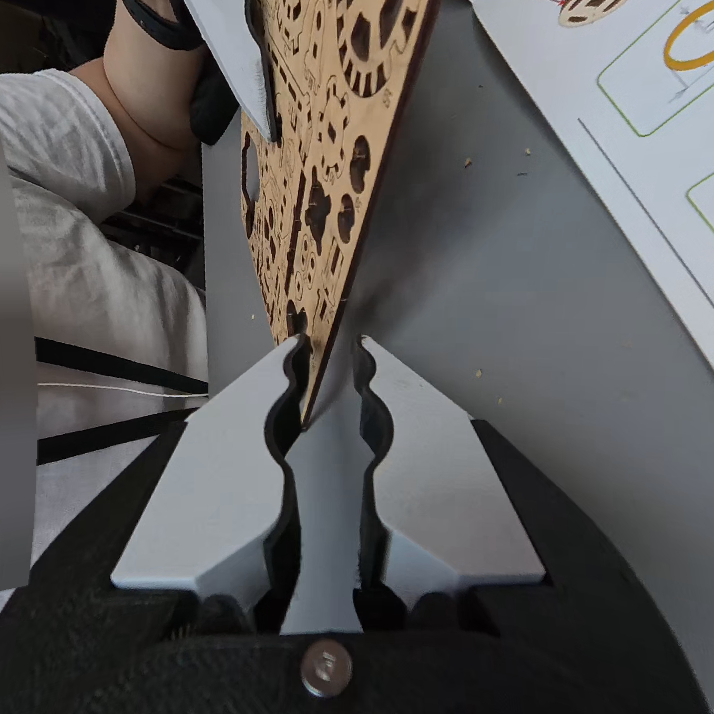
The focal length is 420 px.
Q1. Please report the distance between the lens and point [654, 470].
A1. 3.6 in

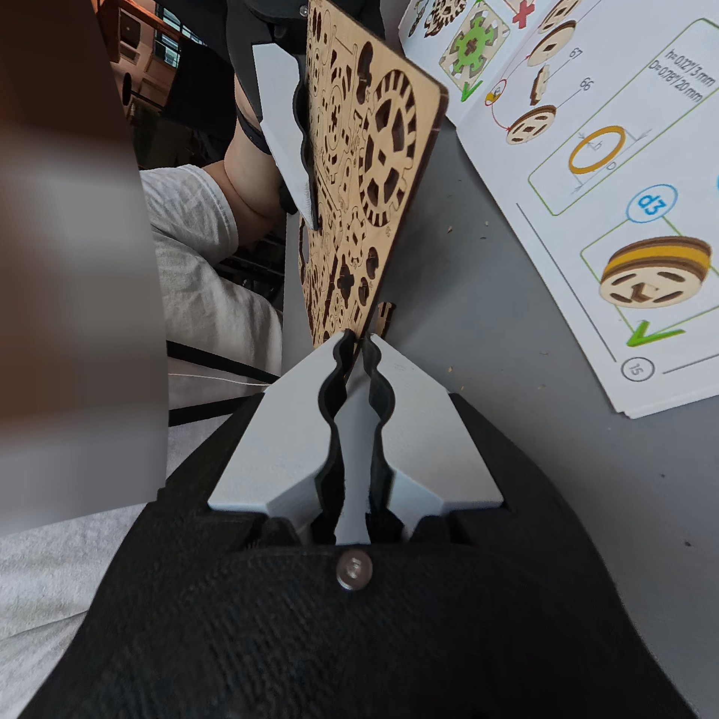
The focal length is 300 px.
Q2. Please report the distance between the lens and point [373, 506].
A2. 6.2 in

